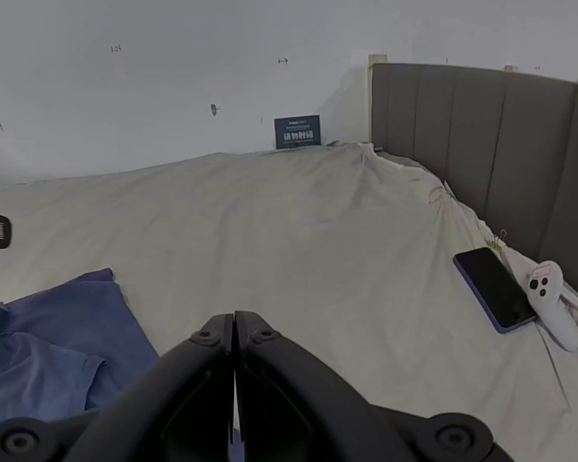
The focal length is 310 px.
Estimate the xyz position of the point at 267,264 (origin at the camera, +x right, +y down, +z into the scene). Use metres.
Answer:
(-0.035, 0.056, 0.508)

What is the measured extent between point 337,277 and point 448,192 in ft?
1.167

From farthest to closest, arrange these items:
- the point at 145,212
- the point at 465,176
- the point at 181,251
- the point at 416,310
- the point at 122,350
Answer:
the point at 145,212
the point at 465,176
the point at 181,251
the point at 416,310
the point at 122,350

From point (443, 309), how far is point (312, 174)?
523 millimetres

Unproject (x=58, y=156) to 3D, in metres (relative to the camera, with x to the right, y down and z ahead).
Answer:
(-0.930, -0.279, 0.976)

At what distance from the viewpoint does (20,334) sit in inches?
12.48

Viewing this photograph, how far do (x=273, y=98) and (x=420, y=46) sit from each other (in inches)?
26.06

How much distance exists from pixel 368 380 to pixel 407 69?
78.2 centimetres

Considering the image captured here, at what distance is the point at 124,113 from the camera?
3.154ft

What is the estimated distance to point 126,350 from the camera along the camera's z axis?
0.345m

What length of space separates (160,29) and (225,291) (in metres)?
0.944

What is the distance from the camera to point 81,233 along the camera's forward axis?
590 millimetres

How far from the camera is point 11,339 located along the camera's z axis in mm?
308

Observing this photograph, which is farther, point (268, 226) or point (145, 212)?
point (145, 212)

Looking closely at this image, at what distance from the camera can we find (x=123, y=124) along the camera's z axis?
980 millimetres

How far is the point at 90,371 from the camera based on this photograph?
1.007 feet

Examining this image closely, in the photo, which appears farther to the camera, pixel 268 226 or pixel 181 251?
pixel 268 226

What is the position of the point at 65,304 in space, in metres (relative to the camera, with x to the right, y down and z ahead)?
(-0.341, 0.131, 0.388)

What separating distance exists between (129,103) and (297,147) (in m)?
0.646

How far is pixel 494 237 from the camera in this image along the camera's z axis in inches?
18.44

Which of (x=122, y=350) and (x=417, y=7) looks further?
(x=417, y=7)

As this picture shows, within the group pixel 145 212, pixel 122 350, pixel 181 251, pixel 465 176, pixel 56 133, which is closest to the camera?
pixel 122 350

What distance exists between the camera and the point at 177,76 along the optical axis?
3.077 feet
